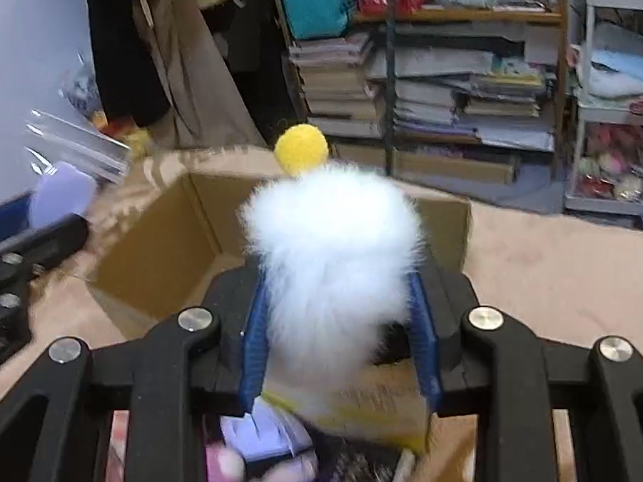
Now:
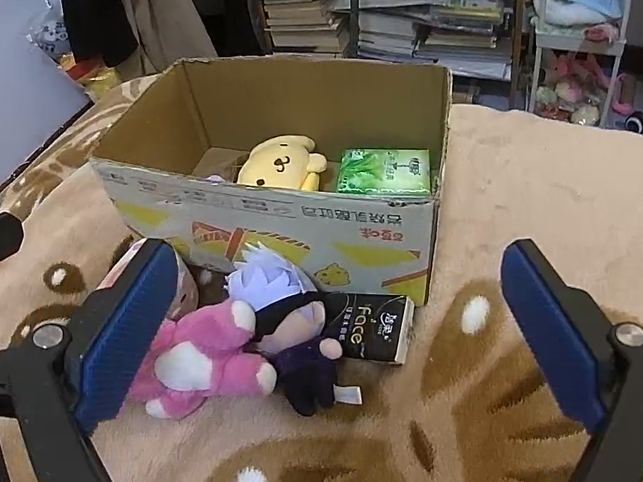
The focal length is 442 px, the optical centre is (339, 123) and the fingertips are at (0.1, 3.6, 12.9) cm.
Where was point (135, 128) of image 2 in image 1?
[133, 250]
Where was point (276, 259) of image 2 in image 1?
[269, 413]
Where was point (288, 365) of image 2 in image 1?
out of view
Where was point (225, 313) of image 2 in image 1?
[213, 462]
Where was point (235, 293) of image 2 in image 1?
[227, 439]
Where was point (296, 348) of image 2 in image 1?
out of view
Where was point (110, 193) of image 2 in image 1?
[107, 313]
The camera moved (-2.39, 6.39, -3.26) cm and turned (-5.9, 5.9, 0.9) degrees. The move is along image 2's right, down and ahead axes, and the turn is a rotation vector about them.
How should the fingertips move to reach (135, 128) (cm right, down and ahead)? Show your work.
Same point in image 1: (133, 250)
Lens distortion: too large to triangulate
Depth by eye ~ 33.1 cm
Right of the camera ~ -16.5 cm
Down from the camera ~ 0.4 cm
From the fingertips = (right, down, depth) - fingertips = (-16.5, 0.4, 33.1) - (0.1, 3.6, 12.9) = (-16.6, -3.2, 20.2) cm
Between the fingers? no
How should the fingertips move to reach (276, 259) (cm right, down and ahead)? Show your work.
Same point in image 1: (269, 413)
Lens distortion: too large to triangulate
Depth by eye ~ 25.7 cm
Right of the camera ~ -3.8 cm
Down from the camera ~ 8.2 cm
From the fingertips = (right, down, depth) - fingertips = (-3.8, 8.2, 25.7) - (0.1, 3.6, 12.9) = (-3.9, 4.6, 12.8) cm
Between the fingers? no
